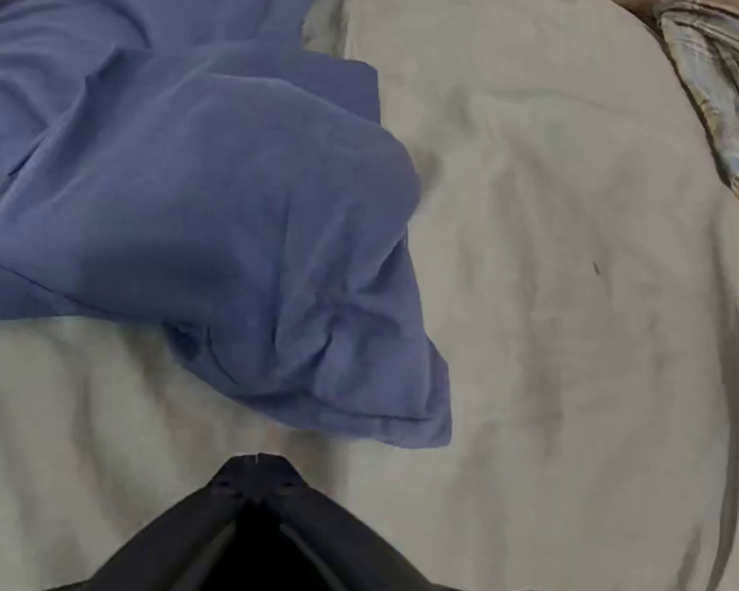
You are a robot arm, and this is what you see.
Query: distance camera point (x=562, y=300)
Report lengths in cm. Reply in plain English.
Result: 16.5 centimetres.
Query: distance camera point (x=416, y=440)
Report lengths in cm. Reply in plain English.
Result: 13.2 centimetres.
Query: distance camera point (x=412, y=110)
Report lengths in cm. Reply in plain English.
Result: 20.4 centimetres.
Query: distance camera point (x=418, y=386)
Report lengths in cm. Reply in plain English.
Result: 13.4 centimetres.
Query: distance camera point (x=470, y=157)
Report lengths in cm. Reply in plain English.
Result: 19.3 centimetres.
